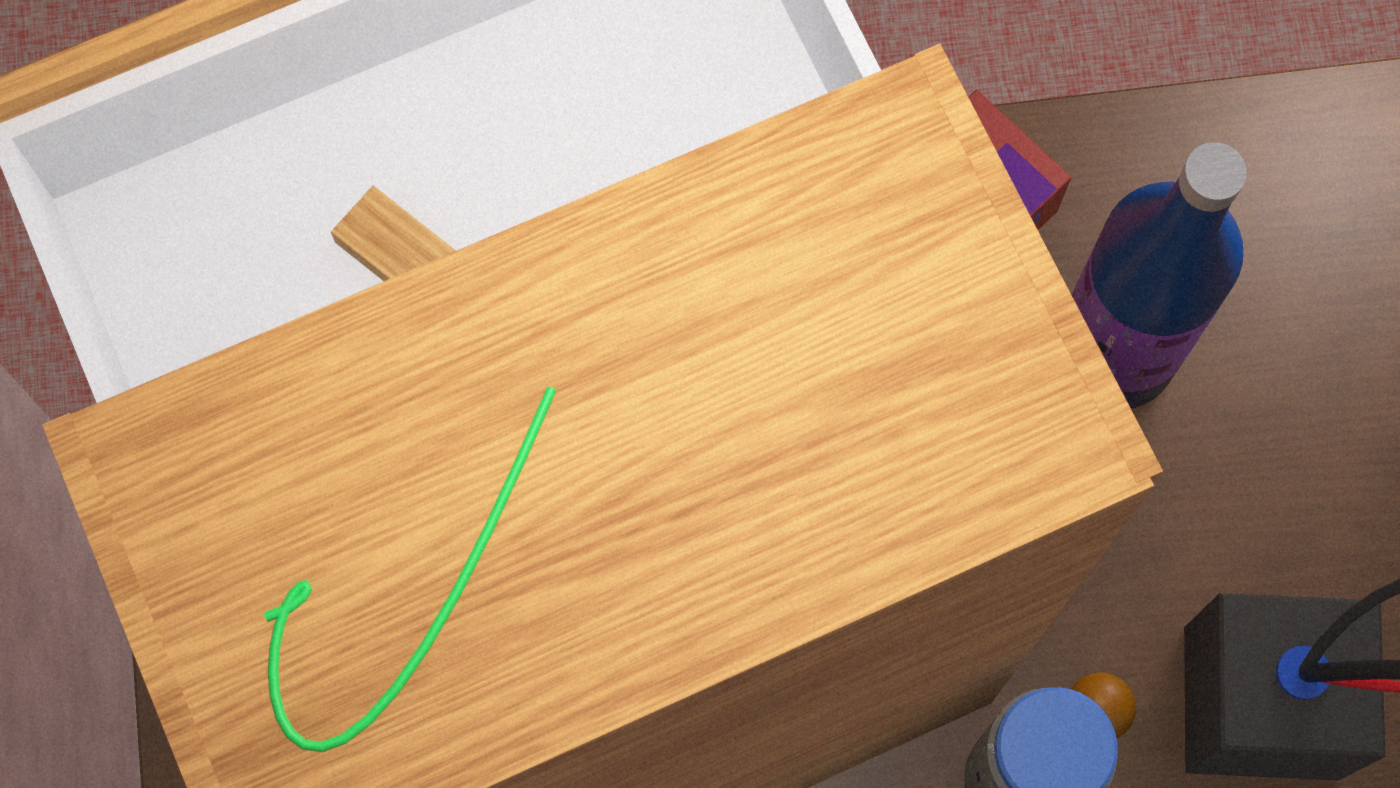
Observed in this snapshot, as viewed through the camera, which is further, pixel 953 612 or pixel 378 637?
pixel 953 612

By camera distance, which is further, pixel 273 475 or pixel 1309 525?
pixel 1309 525

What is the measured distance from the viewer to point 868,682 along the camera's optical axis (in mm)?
1126

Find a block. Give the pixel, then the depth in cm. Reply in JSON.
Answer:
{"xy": [386, 237], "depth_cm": 107.1}

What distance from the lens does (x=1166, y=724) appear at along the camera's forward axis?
1461mm

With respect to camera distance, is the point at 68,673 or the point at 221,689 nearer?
the point at 221,689

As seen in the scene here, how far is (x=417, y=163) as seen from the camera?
1.096 meters

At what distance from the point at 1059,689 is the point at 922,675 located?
6.32 inches

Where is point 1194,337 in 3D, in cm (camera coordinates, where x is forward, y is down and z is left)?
(139.4, -3.1, -27.4)

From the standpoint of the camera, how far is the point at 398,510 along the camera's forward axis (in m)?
0.950

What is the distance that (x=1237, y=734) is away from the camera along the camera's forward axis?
135.5 cm

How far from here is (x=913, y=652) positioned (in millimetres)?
1098

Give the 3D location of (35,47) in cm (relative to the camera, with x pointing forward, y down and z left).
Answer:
(239.7, -33.0, 63.3)

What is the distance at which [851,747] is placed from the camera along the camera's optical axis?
4.429ft

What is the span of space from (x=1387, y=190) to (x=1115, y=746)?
1.445 ft

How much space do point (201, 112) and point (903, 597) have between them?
37.4cm

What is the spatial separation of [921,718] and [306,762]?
520 millimetres

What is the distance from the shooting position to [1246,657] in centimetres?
136.6
